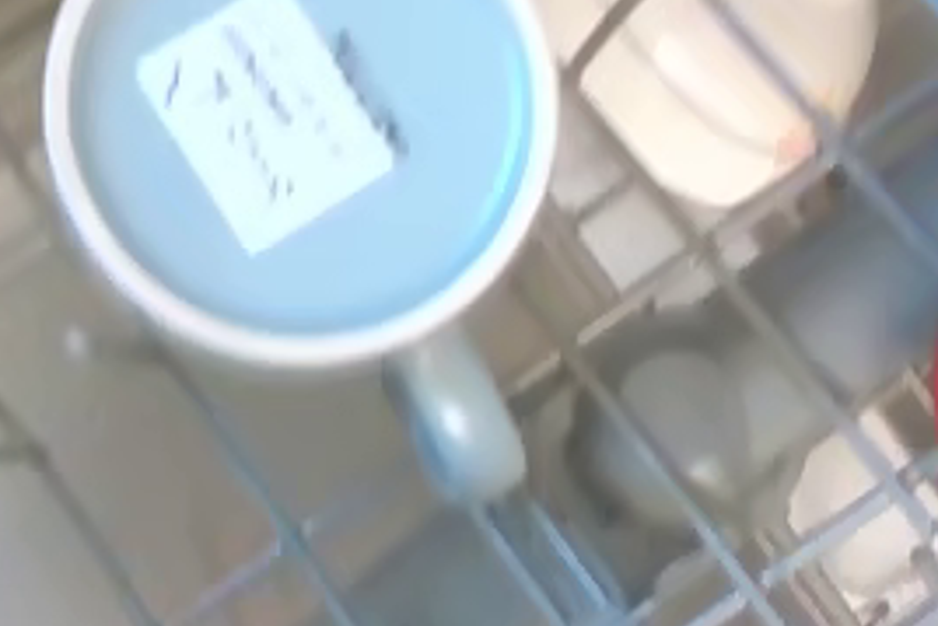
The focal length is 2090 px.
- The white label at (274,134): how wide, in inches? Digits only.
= 1.0
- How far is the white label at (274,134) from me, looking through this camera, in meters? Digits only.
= 0.306
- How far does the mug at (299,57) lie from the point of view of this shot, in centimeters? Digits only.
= 30.6
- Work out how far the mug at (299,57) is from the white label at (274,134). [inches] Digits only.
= 0.5
